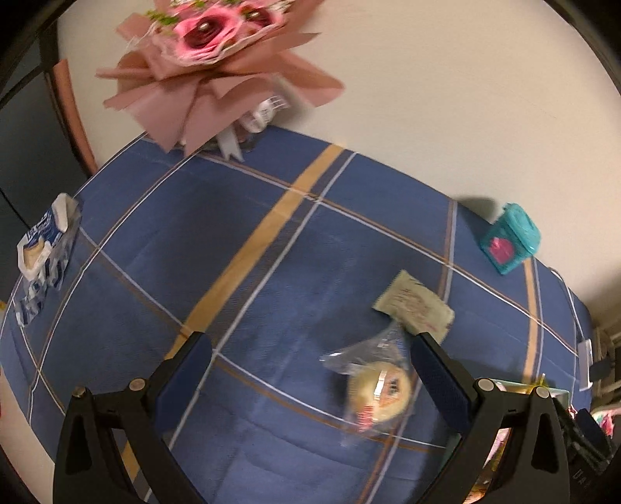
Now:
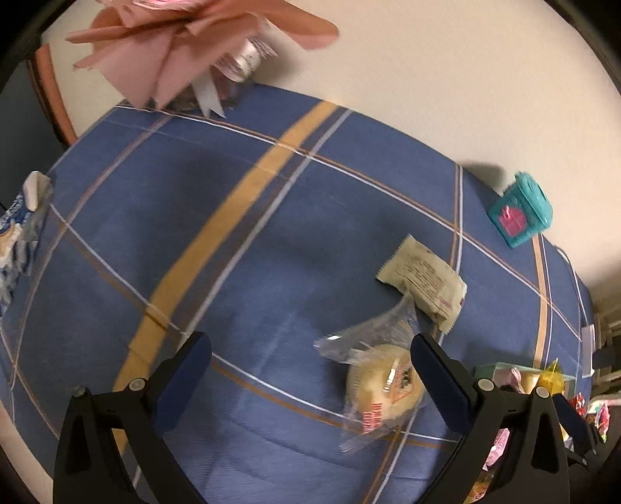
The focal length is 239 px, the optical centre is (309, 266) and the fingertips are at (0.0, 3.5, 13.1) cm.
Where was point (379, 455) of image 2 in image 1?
[373, 456]
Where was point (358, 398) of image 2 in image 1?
[353, 402]
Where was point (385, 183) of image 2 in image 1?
[383, 223]
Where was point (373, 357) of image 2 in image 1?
[367, 369]
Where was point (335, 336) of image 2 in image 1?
[336, 353]
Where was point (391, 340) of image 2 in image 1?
[381, 357]
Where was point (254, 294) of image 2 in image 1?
[270, 320]
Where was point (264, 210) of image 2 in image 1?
[280, 251]
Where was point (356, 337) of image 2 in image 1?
[354, 354]
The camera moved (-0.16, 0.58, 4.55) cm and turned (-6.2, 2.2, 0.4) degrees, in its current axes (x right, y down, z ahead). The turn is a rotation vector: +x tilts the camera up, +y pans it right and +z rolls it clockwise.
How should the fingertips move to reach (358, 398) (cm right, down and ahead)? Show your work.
Match in image 1: (353, 402)
Lens distortion: too large to triangulate
Depth by eye ≈ 13.4 cm
Right of the camera ≈ 3.1 cm
Down from the camera ≈ 8.5 cm
From the fingertips = (right, down, depth) − fingertips = (3.1, 8.5, 13.4) − (0.0, 3.5, 13.1) = (3.1, 5.0, 0.3) cm
If I closed now, would that point be between the fingertips? no
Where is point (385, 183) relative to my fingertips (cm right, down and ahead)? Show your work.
Match in image 1: (383, 223)
Lens distortion: too large to triangulate
Depth by eye ≈ 25.4 cm
Right of the camera ≈ 8.9 cm
Down from the camera ≈ -9.6 cm
From the fingertips = (right, down, depth) − fingertips = (8.9, -9.6, 25.4) − (0.0, 3.5, 13.1) = (8.9, -13.1, 12.3) cm
If I closed now, would that point be between the fingertips? no
